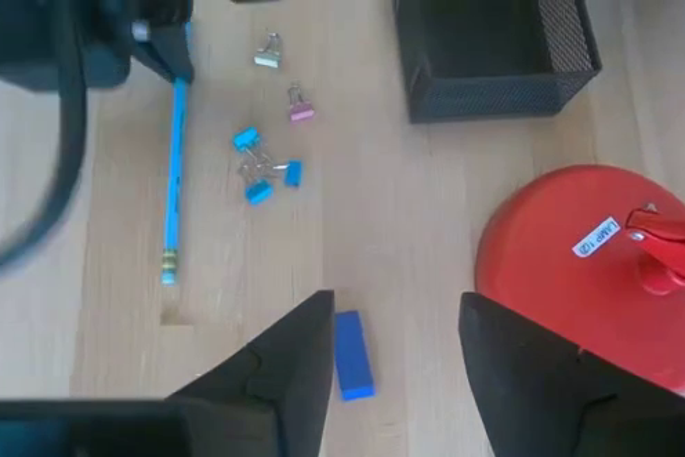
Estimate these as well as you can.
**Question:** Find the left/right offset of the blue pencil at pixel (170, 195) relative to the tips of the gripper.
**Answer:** 12.5 centimeters to the left.

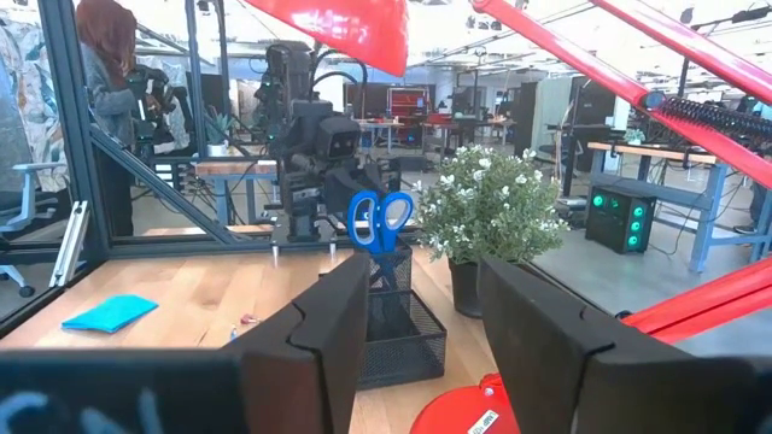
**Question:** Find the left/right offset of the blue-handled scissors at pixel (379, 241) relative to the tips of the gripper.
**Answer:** 1.7 centimeters to the left.

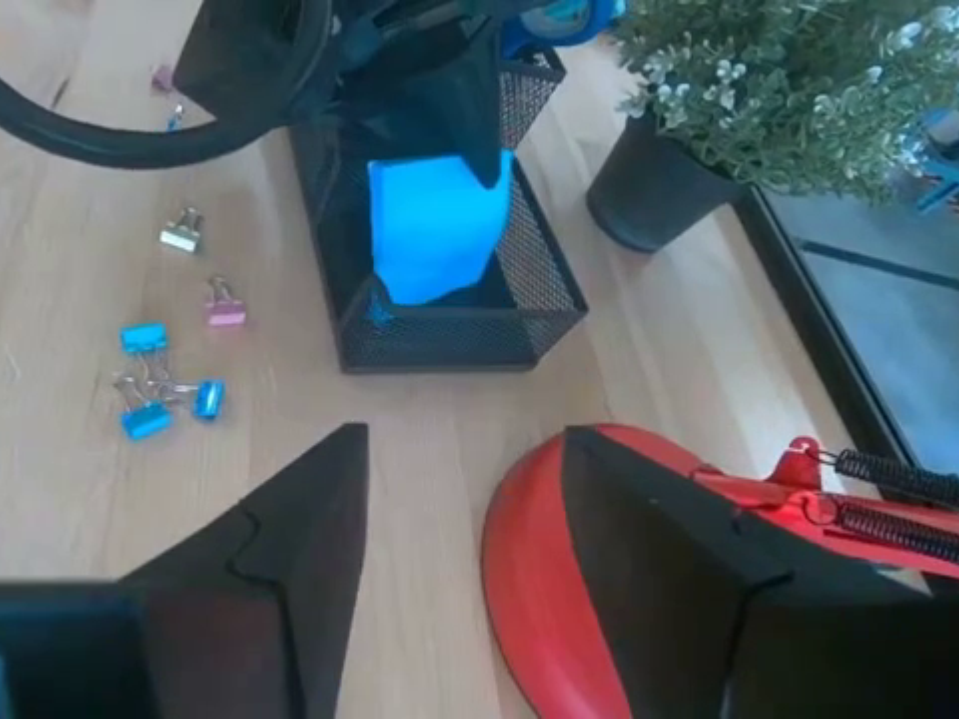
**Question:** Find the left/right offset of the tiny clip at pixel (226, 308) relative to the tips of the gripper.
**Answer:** 8.6 centimeters to the left.

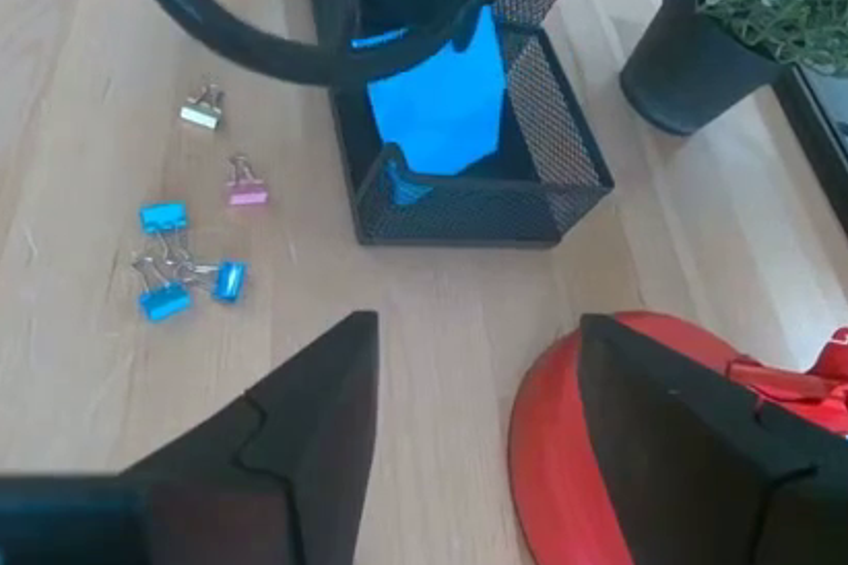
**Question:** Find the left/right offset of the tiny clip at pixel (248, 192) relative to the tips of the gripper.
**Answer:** 7.9 centimeters to the left.

